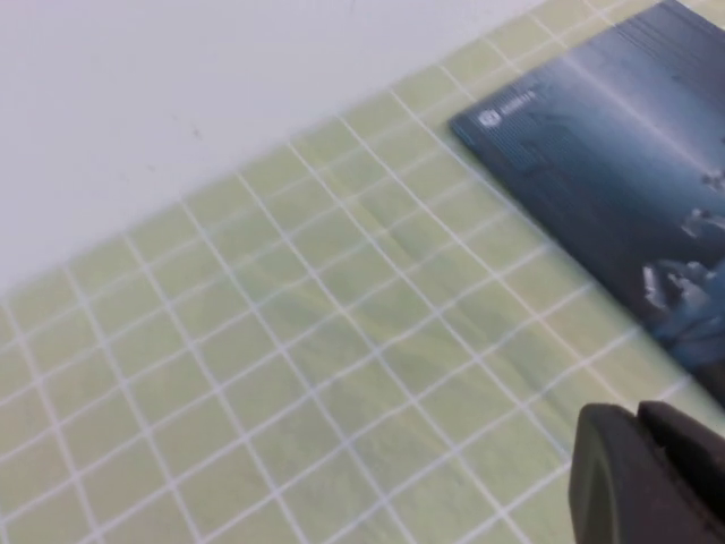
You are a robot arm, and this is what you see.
### What's the depth of the spot at (354, 415) in this frame? Use a full sentence.
The spot at (354, 415) lies at roughly 41.4 centimetres from the camera.

### Please tell me the depth of the spot at (377, 392) as seen from the camera. Use a full sentence.
The distance between the lens and the spot at (377, 392) is 42.1 centimetres.

### Estimate the camera's range to the spot at (259, 268). Use a full sentence.
The image puts the spot at (259, 268) at a depth of 49.1 centimetres.

### What's the range from the camera to the spot at (419, 443)? Use a full sentence.
The estimated depth of the spot at (419, 443) from the camera is 39.8 centimetres.

### Estimate the camera's range to the spot at (594, 377). Use a full sentence.
From where the picture was taken, the spot at (594, 377) is about 41.2 centimetres away.

